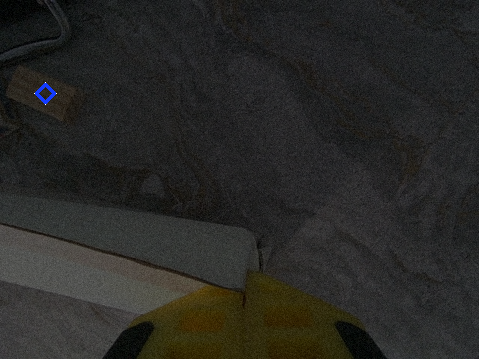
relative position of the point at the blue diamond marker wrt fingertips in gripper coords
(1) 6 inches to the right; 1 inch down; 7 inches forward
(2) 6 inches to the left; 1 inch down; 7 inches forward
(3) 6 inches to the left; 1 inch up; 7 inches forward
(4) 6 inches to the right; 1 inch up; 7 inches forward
3
